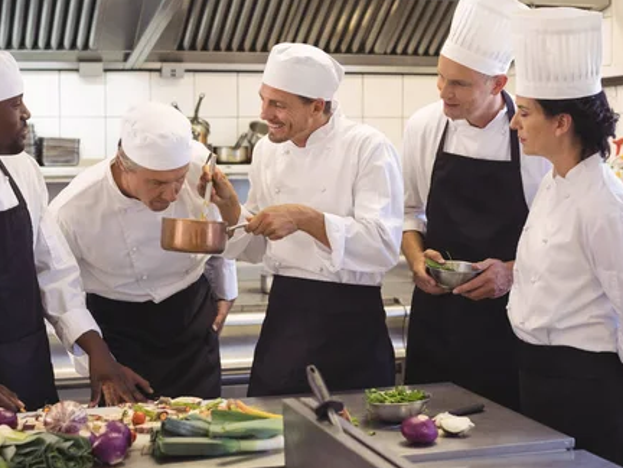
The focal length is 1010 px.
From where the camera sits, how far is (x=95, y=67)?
15.1 ft

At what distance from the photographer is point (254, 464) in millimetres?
2114

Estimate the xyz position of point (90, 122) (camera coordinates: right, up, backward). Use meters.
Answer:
(-1.02, 0.52, -4.66)

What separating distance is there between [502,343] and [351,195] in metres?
0.61

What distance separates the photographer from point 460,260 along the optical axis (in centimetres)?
304

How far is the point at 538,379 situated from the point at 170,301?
121cm

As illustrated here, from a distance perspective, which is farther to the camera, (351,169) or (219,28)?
(219,28)

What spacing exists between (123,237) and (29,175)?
350 mm

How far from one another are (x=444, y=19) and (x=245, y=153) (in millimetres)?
1074

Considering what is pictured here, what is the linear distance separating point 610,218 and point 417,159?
3.25ft

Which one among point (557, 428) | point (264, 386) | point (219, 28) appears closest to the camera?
point (557, 428)

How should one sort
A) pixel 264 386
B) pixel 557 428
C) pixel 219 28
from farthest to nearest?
pixel 219 28 → pixel 264 386 → pixel 557 428

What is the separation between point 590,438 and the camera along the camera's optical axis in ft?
7.95

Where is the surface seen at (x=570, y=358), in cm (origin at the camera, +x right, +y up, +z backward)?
(62, -30, -244)

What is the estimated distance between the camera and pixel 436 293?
302 cm

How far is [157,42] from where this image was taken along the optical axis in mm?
4293

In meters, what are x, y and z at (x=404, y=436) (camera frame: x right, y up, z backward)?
(0.20, -0.44, -2.23)

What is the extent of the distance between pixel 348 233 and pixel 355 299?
9.8 inches

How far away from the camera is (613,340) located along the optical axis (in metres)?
2.42

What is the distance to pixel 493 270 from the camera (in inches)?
111

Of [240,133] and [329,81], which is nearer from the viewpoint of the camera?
[329,81]

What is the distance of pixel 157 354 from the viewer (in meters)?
3.17

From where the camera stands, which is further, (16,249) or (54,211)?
(54,211)
